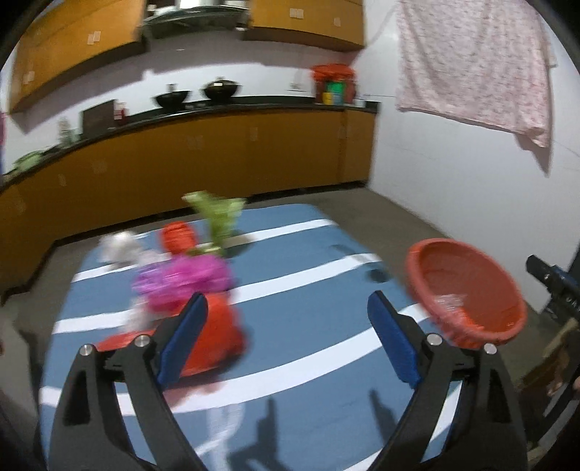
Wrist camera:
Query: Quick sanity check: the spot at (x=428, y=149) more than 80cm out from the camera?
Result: yep
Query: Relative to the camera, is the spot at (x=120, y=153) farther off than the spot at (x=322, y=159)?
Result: nope
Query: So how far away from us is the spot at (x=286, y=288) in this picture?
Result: 30.4cm
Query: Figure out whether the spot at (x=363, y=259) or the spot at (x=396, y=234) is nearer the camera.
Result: the spot at (x=363, y=259)
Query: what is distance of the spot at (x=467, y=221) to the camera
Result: 115.1cm
